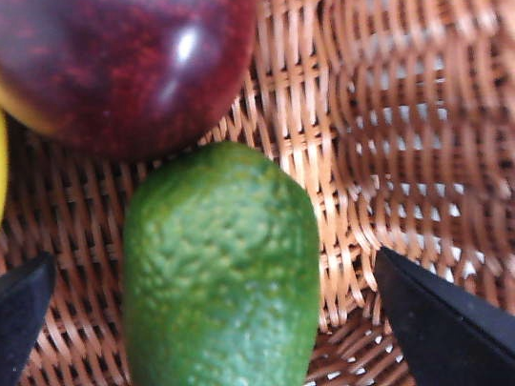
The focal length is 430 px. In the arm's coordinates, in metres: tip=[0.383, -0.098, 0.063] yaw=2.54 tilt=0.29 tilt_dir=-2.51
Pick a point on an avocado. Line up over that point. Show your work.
Avocado: pixel (224, 272)
Where the gripper would land: (220, 261)
Offset right in the image ≈ -0.002 m
Offset up in the image ≈ 0.007 m (measured in the arm's xy plane; from this camera angle, the point appears below the landing spot)
Image right, in the arm's axes = (cos(yaw), sin(yaw)) = (cos(2.54), sin(2.54)) = (-0.824, 0.566)
Image up, in the arm's axes = (-sin(yaw), cos(yaw)) = (-0.566, -0.824)
Move = offset right * image right + offset up * image up = -0.002 * (-0.824, 0.566) + 0.007 * (-0.566, -0.824) = (-0.002, -0.007) m
Goal = tip + move = (0.383, -0.098) + (-0.002, -0.007) = (0.381, -0.105) m
Length of the move = sqrt((-0.002)^2 + (-0.007)^2) = 0.007 m
Already lined up (within 0.02 m)? 0.007 < 0.02, so yes
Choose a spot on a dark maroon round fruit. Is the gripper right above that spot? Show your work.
Dark maroon round fruit: pixel (110, 33)
Where the gripper would land: (220, 261)
Offset right in the image ≈ -0.025 m
Offset up in the image ≈ 0.058 m
Image right, in the arm's axes = (cos(yaw), sin(yaw)) = (cos(2.54), sin(2.54)) = (-0.824, 0.566)
Image up, in the arm's axes = (-sin(yaw), cos(yaw)) = (-0.566, -0.824)
Move = offset right * image right + offset up * image up = -0.025 * (-0.824, 0.566) + 0.058 * (-0.566, -0.824) = (-0.012, -0.062) m
Goal = tip + move = (0.383, -0.098) + (-0.012, -0.062) = (0.371, -0.160) m
Length of the move = sqrt((-0.012)^2 + (-0.062)^2) = 0.063 m
Lined up (within 0.02 m)? 0.063 >= 0.02, so no
